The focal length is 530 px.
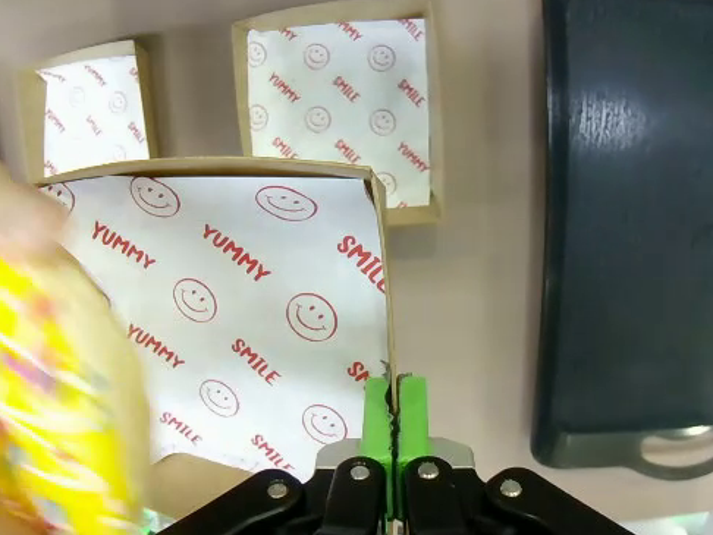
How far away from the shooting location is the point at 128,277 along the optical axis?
0.159m

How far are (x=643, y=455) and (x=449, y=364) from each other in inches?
7.58

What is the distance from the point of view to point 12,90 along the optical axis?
396 millimetres

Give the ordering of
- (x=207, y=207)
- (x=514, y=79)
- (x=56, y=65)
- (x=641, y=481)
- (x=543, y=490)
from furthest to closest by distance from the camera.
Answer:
(x=641, y=481) > (x=56, y=65) > (x=514, y=79) > (x=207, y=207) > (x=543, y=490)

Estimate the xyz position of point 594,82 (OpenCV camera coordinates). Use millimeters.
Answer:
(154, -121, 309)

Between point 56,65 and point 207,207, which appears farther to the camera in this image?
point 56,65

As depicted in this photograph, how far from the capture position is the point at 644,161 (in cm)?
32.0

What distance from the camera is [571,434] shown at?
0.408 m

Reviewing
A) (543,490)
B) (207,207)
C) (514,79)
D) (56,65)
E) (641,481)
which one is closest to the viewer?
(543,490)

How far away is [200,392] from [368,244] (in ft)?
0.265

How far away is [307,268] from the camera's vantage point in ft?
0.479

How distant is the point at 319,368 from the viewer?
0.158 metres

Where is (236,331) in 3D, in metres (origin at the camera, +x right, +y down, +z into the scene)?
(-0.037, 0.020, 0.159)

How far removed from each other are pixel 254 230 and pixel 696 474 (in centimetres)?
43.1

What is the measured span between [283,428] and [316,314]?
46 mm

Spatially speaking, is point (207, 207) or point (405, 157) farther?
point (405, 157)

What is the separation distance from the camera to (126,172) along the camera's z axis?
0.144 metres

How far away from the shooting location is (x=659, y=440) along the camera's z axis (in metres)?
0.398

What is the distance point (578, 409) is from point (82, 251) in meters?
0.383

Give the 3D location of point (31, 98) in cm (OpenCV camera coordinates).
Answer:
(-29.0, -14.7, 39.5)

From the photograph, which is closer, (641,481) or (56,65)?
(56,65)

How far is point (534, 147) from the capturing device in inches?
13.22

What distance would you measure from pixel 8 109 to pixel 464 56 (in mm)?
401
